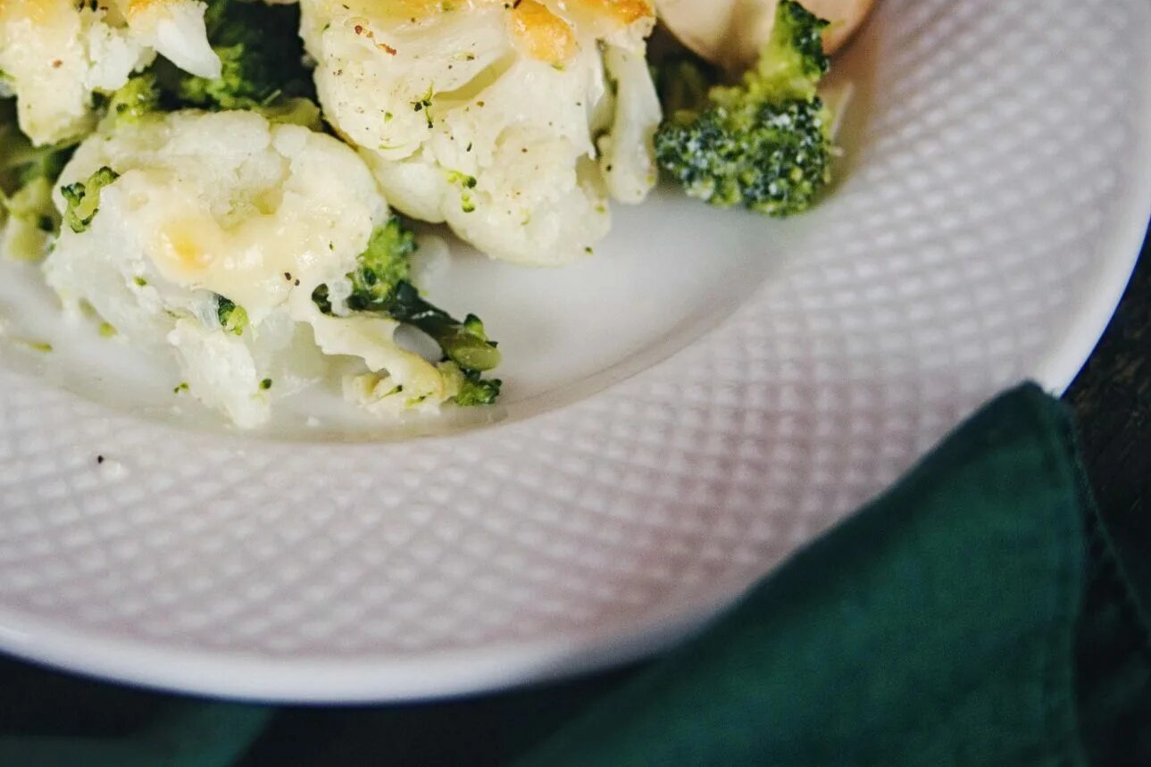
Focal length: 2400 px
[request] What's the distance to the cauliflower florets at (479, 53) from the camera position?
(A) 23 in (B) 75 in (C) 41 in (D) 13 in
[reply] (D) 13 in
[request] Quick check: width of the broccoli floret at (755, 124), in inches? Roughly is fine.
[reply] 1 in
